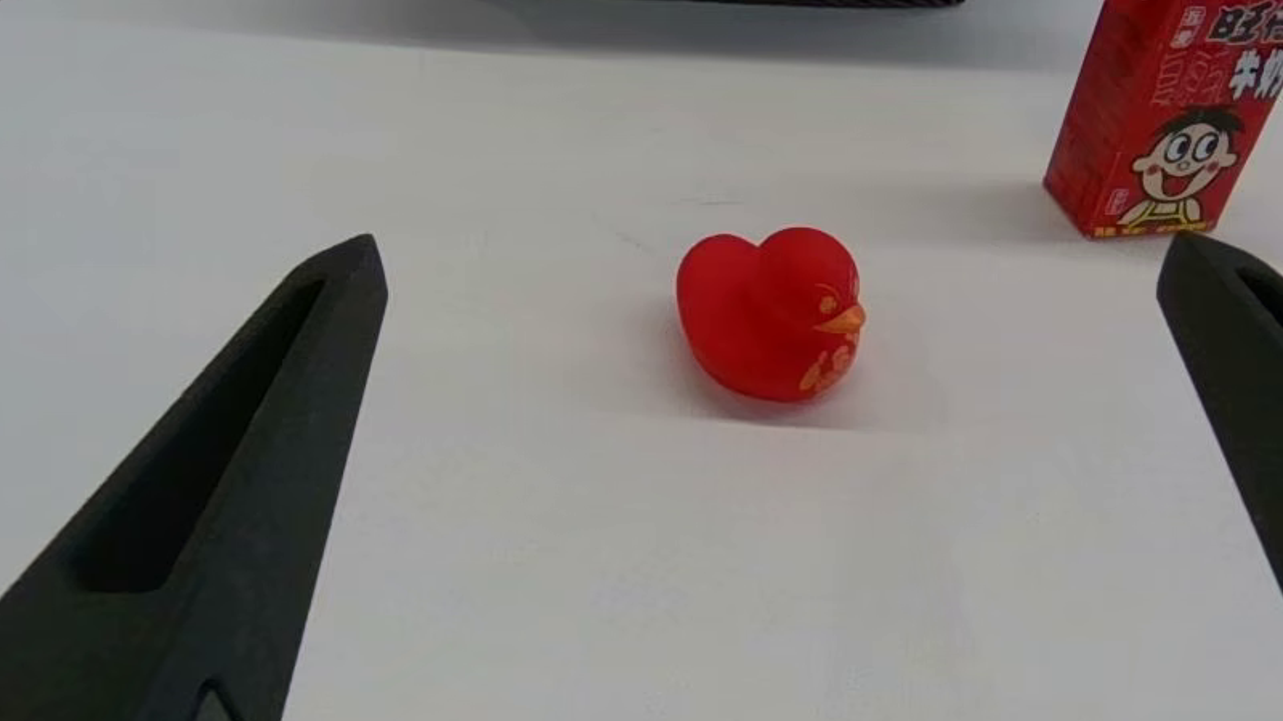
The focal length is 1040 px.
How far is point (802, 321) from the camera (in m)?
0.24
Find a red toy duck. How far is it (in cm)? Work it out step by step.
Location: (767, 297)
Opposite edges: (681, 326), (861, 308)
Span in the image = √((861 - 681)² + (326 - 308)²) = 181 px
Actual span ≈ 4.4 cm
Depth = focal length · actual span / span in the image = 1040 · 4.4 / 181 = 25.3 cm
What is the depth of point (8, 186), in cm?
30.6
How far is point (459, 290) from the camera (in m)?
0.29
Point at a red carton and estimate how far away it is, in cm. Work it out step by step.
Location: (1210, 12)
Opposite edges: (1087, 50), (1264, 122)
Span in the image = √((1264 - 1087)² + (122 - 50)²) = 191 px
Actual span ≈ 5.6 cm
Depth = focal length · actual span / span in the image = 1040 · 5.6 / 191 = 30.5 cm
